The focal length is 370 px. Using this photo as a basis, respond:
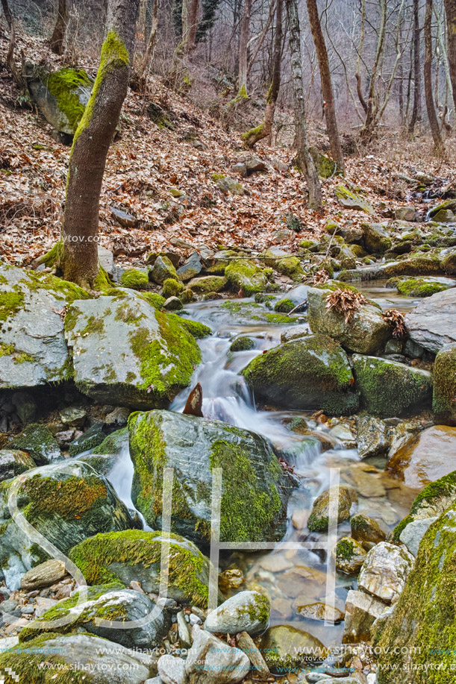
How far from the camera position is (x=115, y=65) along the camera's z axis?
18.1 ft

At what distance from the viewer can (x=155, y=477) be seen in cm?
330

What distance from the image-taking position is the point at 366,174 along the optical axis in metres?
18.1

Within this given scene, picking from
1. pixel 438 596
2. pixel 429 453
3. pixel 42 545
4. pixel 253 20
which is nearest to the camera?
pixel 438 596

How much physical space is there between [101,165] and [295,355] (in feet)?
14.3

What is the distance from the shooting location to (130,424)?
4.03 meters

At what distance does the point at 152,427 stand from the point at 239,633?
6.09ft

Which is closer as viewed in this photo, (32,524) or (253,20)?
(32,524)

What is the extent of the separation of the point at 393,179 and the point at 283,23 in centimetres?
1317

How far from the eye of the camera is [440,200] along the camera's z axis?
16.1 m

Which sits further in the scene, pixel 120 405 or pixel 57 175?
pixel 57 175

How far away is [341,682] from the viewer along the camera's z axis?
177 centimetres

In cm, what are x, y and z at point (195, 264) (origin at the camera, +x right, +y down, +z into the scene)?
(-85, -201, 970)

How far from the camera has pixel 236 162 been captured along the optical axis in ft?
53.2

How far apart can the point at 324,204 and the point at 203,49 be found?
58.7ft

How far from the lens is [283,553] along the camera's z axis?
128 inches

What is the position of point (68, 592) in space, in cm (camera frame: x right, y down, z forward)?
(-111, 174, 259)

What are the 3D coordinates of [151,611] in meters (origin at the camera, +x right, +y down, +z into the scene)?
(-0.48, 1.67, 2.32)

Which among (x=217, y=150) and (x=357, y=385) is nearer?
(x=357, y=385)

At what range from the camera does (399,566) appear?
2414 mm

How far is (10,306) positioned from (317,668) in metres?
5.01

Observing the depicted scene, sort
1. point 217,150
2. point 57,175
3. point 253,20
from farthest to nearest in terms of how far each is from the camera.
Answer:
point 253,20 → point 217,150 → point 57,175

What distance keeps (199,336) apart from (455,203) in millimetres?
13291
